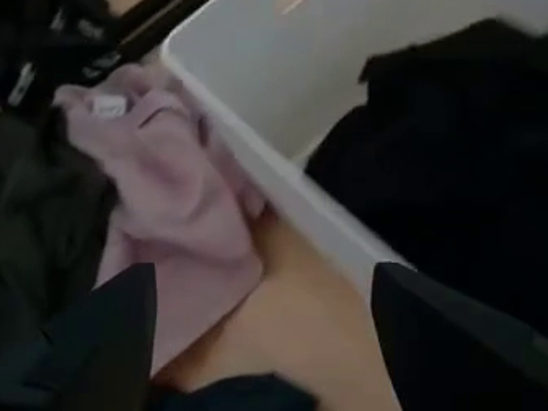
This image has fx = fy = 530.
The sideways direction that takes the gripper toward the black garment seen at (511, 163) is right.
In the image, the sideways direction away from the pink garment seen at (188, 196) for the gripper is right.
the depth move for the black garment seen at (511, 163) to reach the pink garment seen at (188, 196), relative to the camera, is farther
